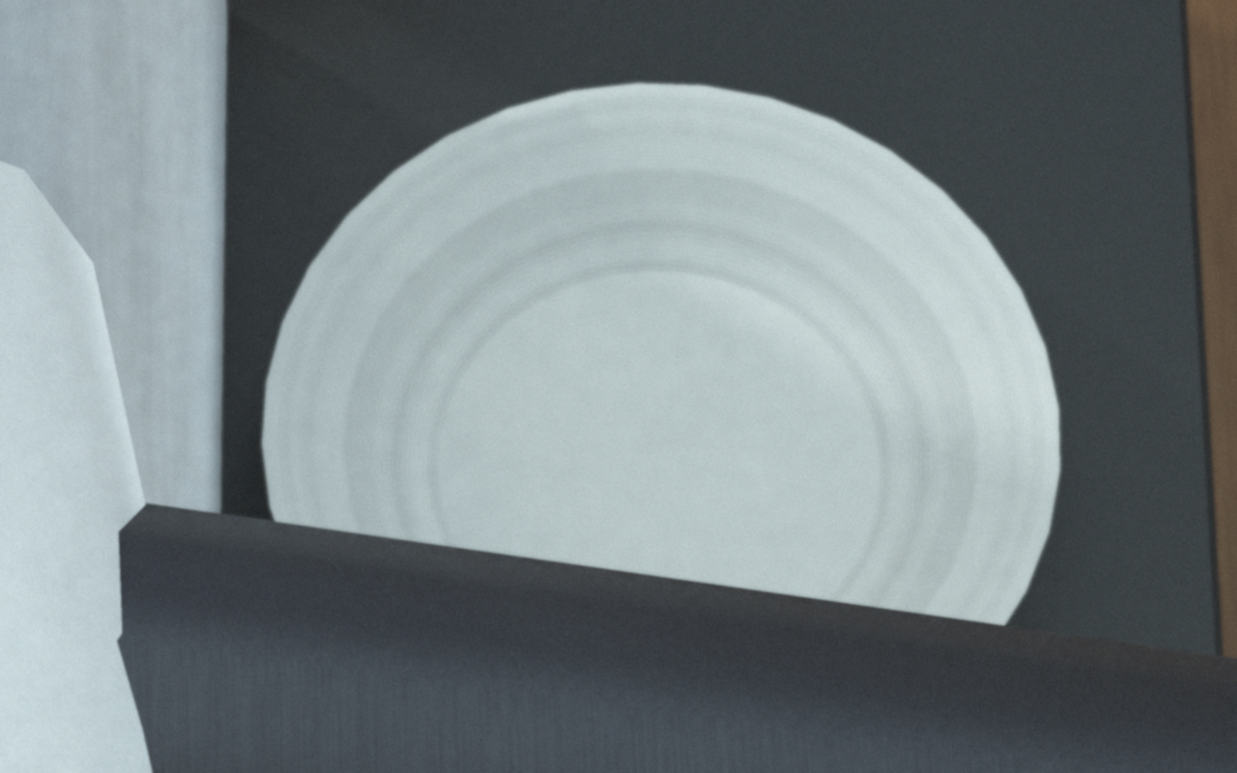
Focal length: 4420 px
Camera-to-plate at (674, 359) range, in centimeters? Its depth is about 94.0 cm.
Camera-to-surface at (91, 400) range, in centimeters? Its depth is about 47.2 cm.
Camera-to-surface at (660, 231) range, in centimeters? Its depth is about 95.0 cm.
